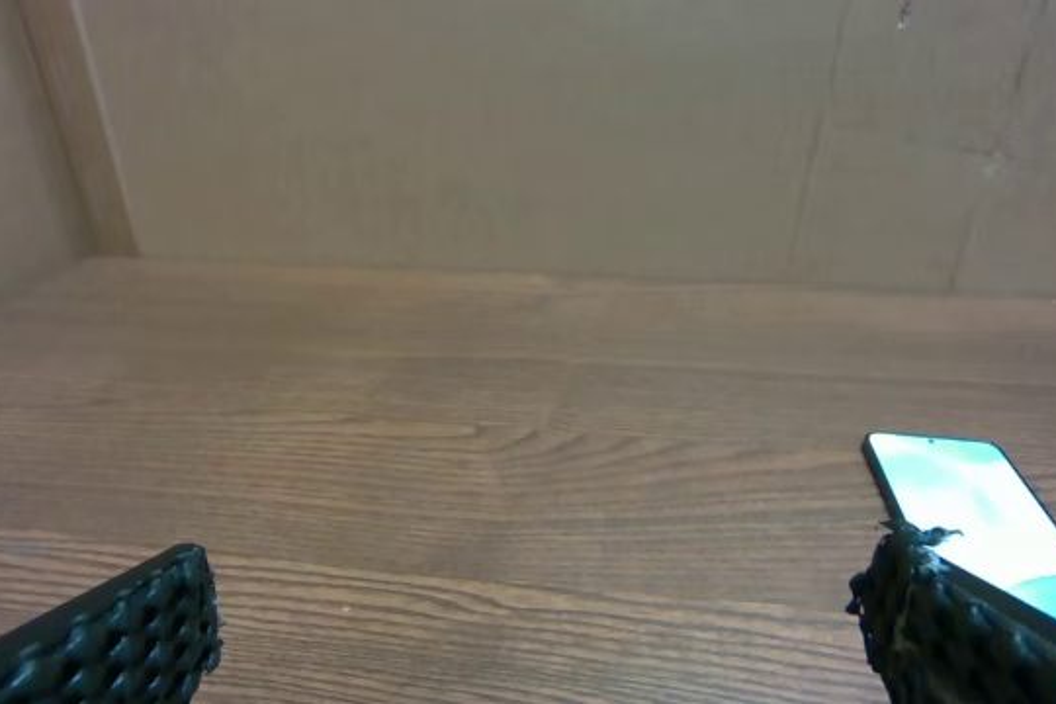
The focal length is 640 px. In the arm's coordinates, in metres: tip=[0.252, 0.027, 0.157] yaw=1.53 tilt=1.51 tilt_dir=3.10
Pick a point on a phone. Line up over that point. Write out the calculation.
Phone: at (953, 485)
Where the gripper would land: below the image
Error right in the image ≈ 0.238 m
Error up in the image ≈ 0.200 m
Image right, in the arm's axes = (cos(yaw), sin(yaw)) = (cos(1.53), sin(1.53)) = (0.041, 0.999)
Image up, in the arm's axes = (-sin(yaw), cos(yaw)) = (-0.999, 0.041)
Move = error right * image right + error up * image up = 0.238 * (0.041, 0.999) + 0.200 * (-0.999, 0.041) = (-0.190, 0.246) m
Target = tip + move = (0.252, 0.027) + (-0.190, 0.246) = (0.062, 0.273) m
Length of the move = sqrt((-0.190)^2 + 0.246^2) = 0.311 m
Already lined up (within 0.02 m)? 0.311 >= 0.02, so no
